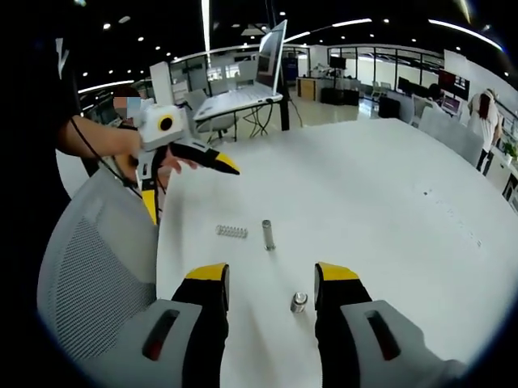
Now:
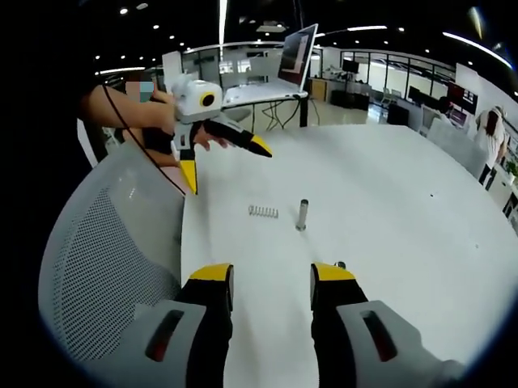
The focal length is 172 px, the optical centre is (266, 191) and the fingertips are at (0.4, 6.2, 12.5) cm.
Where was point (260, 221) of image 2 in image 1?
[229, 242]
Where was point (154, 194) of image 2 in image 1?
[131, 216]
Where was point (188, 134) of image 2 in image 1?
[150, 162]
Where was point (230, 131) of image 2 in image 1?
[195, 151]
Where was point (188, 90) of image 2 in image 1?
[147, 115]
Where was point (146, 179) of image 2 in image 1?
[121, 203]
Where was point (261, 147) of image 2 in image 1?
[227, 165]
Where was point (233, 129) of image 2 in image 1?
[198, 149]
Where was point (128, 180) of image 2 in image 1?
[107, 205]
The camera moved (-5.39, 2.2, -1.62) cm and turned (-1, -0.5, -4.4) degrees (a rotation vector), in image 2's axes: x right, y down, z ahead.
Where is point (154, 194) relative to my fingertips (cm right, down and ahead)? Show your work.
Match in image 1: (131, 216)
Lens distortion: too large to triangulate
Depth ≈ 26.2 cm
Right of the camera ≈ -20.1 cm
Down from the camera ≈ 0.5 cm
From the fingertips = (right, down, depth) − fingertips = (-20.1, 0.5, 26.2) − (0.4, 6.2, 12.5) = (-20.5, -5.7, 13.7) cm
Would closing now pinch that exact spot? no
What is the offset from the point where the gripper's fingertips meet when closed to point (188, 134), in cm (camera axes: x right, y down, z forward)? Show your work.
Match in image 1: (150, 162)
Lens distortion: too large to triangulate
Depth ≈ 23.5 cm
Right of the camera ≈ -12.0 cm
Down from the camera ≈ -8.8 cm
From the fingertips = (right, down, depth) − fingertips = (-12.0, -8.8, 23.5) − (0.4, 6.2, 12.5) = (-12.4, -15.0, 11.0) cm
Would closing now pinch that exact spot? no
